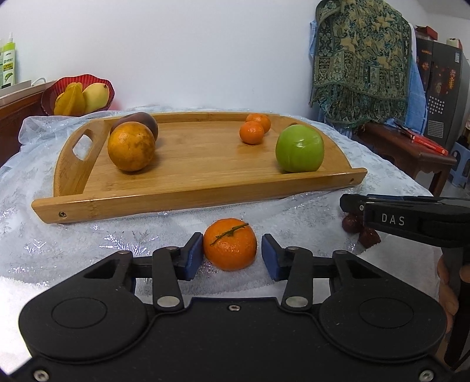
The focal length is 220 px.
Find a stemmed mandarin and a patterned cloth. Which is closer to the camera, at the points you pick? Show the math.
Stemmed mandarin: at (230, 249), depth ≈ 14.6 cm
Patterned cloth: at (361, 58), depth ≈ 65.5 cm
Depths: 14.6 < 65.5
Closer: stemmed mandarin
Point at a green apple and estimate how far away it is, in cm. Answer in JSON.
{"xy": [300, 148], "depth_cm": 22.7}
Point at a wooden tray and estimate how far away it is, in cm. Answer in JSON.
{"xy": [191, 202], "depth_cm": 19.0}
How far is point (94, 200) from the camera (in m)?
0.154
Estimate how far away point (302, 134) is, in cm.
23.0
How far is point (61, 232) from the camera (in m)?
0.146
